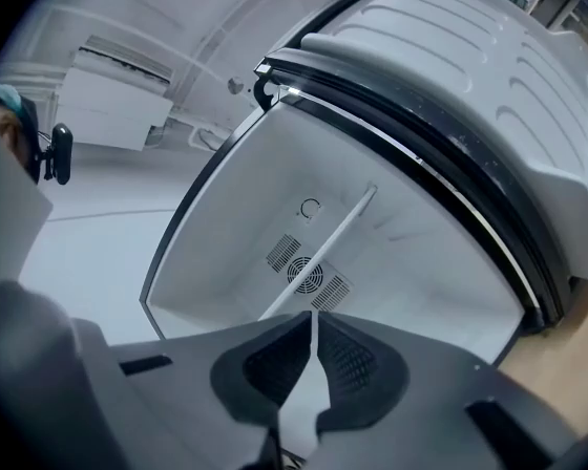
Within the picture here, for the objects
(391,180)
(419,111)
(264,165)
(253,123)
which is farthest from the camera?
(264,165)

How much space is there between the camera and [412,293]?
26.9 centimetres

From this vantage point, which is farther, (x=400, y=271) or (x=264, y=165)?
(x=400, y=271)

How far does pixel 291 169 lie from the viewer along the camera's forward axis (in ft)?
0.90

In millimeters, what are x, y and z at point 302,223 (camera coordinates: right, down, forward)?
(20, -25, 358)

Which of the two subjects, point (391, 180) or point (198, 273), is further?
point (198, 273)

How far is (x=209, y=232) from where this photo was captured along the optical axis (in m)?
0.23

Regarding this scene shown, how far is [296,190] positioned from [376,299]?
29.9 centimetres

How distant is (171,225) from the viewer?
0.643 feet

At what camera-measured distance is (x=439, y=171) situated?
0.09 m

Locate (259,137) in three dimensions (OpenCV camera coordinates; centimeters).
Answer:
(-4.7, -12.5, 18.5)

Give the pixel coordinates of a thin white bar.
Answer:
(326,250)

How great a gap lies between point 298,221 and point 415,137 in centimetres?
29.1

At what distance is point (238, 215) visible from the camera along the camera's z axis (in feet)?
0.86

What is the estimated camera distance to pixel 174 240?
0.635 feet

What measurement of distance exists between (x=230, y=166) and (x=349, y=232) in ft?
0.84

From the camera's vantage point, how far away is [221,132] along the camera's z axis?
61.00 inches

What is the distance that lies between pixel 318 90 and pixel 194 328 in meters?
0.38
